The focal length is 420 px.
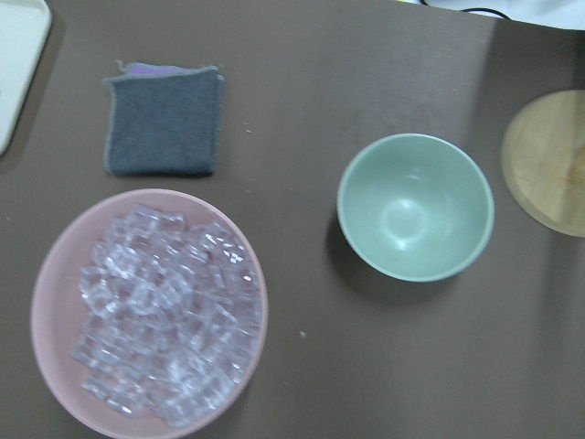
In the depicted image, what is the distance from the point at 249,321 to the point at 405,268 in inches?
6.02

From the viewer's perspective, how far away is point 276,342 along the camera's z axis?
1.375 feet

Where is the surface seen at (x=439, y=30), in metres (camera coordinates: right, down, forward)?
(0.162, -0.209, 0.471)

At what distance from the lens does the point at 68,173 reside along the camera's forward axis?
0.483 meters

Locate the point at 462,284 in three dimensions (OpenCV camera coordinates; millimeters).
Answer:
(165, 65, 412)

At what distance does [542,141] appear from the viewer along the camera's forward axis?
16.67 inches

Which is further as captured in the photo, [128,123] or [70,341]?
[128,123]

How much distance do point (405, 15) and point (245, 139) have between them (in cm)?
23.0

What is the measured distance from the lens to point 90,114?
496 millimetres

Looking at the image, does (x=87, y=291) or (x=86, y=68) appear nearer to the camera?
(x=87, y=291)

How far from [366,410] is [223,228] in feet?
0.713

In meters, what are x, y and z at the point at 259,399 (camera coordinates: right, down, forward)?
(-0.033, 0.175, 0.409)

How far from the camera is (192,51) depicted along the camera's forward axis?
49.8cm

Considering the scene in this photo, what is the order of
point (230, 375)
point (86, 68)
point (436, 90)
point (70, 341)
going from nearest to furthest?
point (230, 375) < point (70, 341) < point (436, 90) < point (86, 68)

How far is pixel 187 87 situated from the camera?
47.9 centimetres

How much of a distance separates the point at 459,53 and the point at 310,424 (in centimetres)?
41.6

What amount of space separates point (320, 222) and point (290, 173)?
0.208 ft

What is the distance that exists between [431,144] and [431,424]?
25.9 centimetres

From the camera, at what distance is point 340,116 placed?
0.463m

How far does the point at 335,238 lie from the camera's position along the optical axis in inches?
17.14

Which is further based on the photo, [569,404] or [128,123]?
[128,123]

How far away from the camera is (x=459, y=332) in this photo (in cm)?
40.4

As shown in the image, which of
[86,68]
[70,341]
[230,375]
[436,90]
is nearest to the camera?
[230,375]
